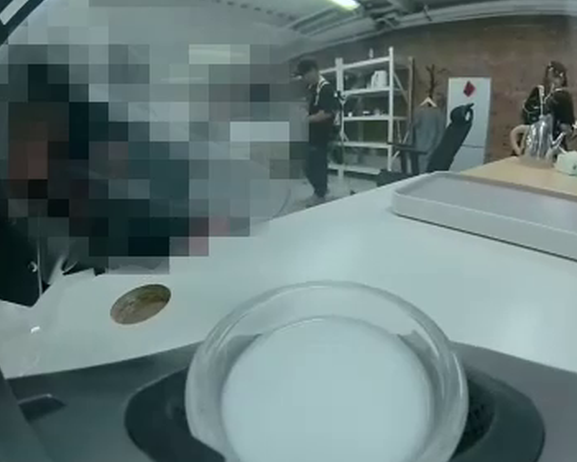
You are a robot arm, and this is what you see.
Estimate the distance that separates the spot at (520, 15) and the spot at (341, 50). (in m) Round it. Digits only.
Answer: 3.1
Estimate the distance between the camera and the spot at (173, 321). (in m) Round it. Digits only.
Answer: 0.2
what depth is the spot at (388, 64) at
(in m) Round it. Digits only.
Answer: 3.0
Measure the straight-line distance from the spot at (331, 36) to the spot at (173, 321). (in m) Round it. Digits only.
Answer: 5.1
